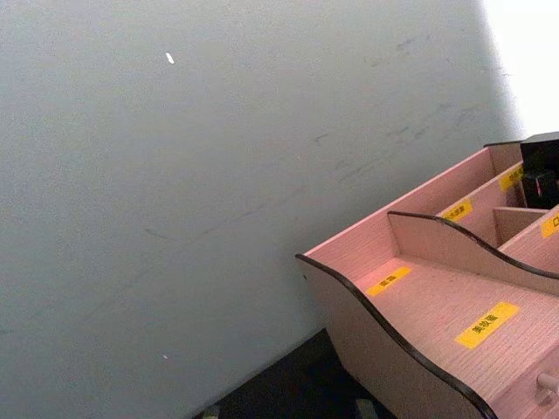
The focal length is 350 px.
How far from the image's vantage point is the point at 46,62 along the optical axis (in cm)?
30.5

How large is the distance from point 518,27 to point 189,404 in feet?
2.186

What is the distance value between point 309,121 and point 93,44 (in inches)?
9.03

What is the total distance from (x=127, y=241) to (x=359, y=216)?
0.280m

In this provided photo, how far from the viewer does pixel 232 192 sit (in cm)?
39.0

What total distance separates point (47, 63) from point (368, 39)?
0.332m

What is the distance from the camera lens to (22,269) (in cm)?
33.8

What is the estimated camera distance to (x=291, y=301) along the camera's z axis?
1.474ft

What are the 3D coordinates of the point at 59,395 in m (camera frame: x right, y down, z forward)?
(-0.247, 0.214, 0.381)

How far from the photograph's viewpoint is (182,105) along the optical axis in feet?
1.151

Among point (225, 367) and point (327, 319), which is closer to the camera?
point (327, 319)

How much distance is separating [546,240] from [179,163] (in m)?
0.355

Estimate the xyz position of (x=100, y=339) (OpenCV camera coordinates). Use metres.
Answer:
(-0.201, 0.151, 0.381)

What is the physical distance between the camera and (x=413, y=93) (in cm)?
43.7

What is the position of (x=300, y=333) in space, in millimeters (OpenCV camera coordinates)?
(27, 174, 464)

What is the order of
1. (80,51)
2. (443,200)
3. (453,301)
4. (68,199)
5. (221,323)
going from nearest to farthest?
(453,301), (80,51), (68,199), (443,200), (221,323)

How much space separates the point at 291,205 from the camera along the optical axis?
1.370 ft

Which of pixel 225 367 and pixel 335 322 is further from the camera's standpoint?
pixel 225 367

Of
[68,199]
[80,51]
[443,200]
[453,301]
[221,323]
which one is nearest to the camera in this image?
[453,301]

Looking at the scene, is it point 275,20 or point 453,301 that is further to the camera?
point 275,20

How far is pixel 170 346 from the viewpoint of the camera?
0.410 meters

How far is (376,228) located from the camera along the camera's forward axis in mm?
366

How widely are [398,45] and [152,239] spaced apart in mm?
367
